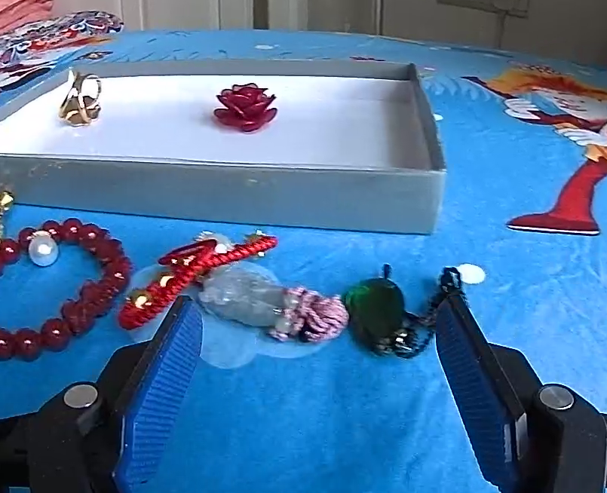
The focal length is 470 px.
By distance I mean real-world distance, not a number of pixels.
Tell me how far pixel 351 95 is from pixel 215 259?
0.21 metres

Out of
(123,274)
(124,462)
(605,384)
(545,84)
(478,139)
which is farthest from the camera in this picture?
(545,84)

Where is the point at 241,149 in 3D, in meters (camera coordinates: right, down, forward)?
(-0.037, -0.058, 0.273)

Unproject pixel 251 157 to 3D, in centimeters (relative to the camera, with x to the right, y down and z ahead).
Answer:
(-3.0, -5.1, 26.5)

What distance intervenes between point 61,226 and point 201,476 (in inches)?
5.43

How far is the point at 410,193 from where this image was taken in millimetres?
191

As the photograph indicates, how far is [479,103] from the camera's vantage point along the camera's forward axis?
0.35 metres

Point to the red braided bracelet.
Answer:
[188, 270]

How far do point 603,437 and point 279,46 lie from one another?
1.671ft

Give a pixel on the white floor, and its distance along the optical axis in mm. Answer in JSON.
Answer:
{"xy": [183, 141], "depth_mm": 285}

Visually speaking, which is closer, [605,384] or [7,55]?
[605,384]

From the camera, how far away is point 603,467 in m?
0.06

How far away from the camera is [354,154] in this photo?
0.863 ft

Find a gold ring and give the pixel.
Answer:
(80,100)

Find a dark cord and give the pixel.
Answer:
(376, 308)

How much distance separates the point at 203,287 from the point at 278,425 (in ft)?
0.20

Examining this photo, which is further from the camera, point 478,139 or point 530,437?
point 478,139

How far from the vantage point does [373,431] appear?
0.13m

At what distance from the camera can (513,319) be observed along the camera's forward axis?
162 mm

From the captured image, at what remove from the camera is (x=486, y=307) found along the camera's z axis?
0.551ft

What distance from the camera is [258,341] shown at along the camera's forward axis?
0.16 m
